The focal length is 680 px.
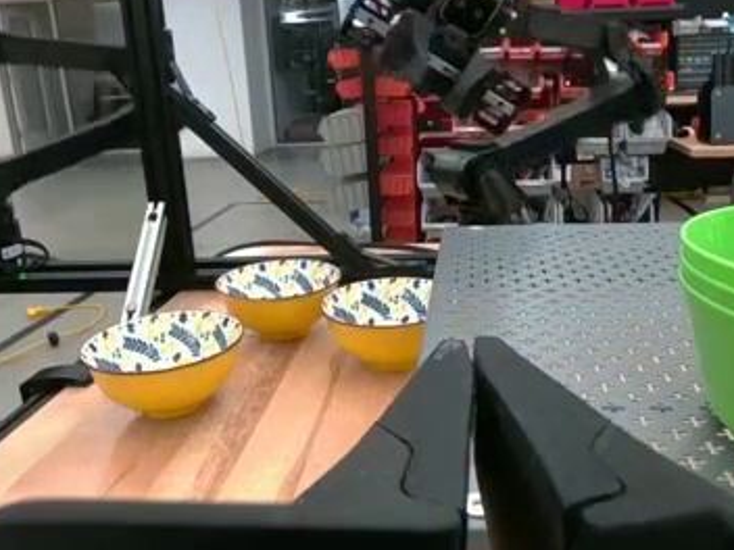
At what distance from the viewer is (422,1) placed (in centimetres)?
62.5

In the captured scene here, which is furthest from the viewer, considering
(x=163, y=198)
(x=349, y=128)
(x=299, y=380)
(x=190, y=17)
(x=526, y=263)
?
(x=190, y=17)

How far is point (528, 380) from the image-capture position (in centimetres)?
8.6

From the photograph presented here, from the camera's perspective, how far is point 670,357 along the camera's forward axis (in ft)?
0.880

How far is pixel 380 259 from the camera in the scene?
2.617 ft

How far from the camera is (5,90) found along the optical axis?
13.946 feet

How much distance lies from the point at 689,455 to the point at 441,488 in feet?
0.553

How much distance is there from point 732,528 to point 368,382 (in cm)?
53.6

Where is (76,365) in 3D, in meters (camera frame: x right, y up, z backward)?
(-0.263, -0.082, -0.627)

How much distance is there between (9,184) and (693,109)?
2.522 m

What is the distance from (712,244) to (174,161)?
659mm

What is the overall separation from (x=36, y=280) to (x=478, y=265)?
65.2cm

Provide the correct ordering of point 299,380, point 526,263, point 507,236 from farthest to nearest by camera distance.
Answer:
point 299,380, point 507,236, point 526,263

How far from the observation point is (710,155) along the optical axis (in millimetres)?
2219

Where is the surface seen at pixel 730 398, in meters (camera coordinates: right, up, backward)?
(0.106, -0.036, -0.192)

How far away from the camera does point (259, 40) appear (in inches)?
189.02

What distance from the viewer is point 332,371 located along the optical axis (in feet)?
1.946

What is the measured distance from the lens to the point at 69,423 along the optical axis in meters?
0.533

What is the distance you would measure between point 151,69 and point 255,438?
45.1cm

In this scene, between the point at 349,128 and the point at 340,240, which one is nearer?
the point at 340,240

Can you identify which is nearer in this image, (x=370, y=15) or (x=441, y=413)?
(x=441, y=413)

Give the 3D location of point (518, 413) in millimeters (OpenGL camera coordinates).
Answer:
(17, -16, -76)

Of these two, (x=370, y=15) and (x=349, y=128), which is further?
(x=349, y=128)
